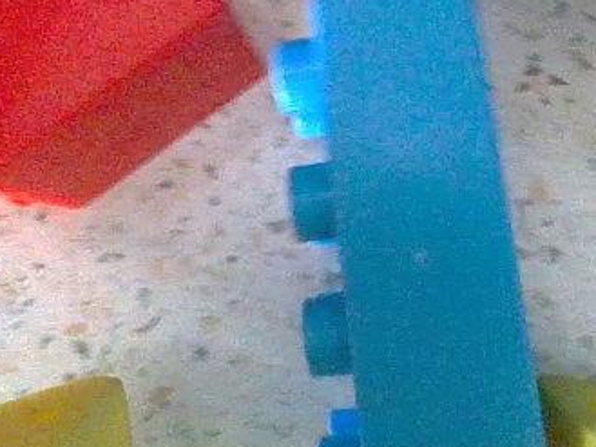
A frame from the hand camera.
Query: How far does the long light-blue plastic brick at [428, 286] lie from the point of view of this shot?
Result: 7.7 centimeters
Query: How far does point [430, 116] lie from the point of view of this shot?
Result: 7.8 centimeters
Query: How far does point [64, 234] lie from the point of view of this shot?
Result: 11.5 centimeters
Query: How far does point [441, 435] lie from the point of view of this shot?
Result: 7.6 centimeters
Query: How far does point [124, 161] lie from the point of view of this shot?
Result: 10.8 centimeters
